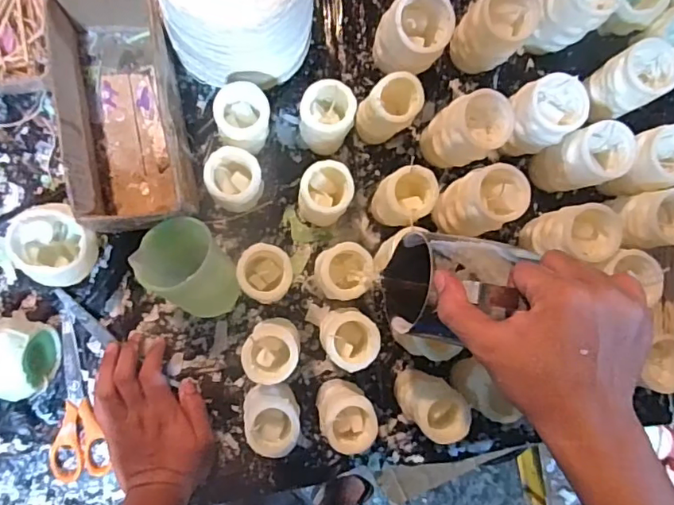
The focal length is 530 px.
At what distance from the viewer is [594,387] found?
0.325 metres

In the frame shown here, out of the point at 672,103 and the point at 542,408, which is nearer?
the point at 542,408

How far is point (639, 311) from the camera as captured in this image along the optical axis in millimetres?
336

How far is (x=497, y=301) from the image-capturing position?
370mm

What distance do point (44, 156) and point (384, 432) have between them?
0.473 m

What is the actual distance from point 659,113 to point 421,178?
38.4cm

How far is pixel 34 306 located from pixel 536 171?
1.888 feet

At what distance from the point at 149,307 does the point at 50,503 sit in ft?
0.726

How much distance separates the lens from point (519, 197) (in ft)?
1.712

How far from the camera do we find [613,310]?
330 millimetres

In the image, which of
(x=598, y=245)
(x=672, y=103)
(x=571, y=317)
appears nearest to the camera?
(x=571, y=317)

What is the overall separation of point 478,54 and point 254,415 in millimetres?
435

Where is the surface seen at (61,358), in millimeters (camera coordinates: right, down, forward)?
(-285, 110, 556)

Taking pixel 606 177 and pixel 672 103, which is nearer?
pixel 606 177

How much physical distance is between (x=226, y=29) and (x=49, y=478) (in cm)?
48.0

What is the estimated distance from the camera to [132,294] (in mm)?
570

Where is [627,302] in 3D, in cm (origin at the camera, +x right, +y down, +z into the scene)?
(18.4, 3.1, 33.5)

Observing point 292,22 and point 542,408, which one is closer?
point 542,408

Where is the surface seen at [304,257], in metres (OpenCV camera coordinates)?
(-0.036, 0.006, 0.602)

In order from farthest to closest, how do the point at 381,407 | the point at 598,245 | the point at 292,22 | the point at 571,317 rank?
the point at 381,407 > the point at 598,245 > the point at 292,22 > the point at 571,317

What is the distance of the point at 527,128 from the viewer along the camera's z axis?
21.66 inches

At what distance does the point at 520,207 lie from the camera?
1.721 feet

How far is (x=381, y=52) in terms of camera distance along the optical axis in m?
0.569
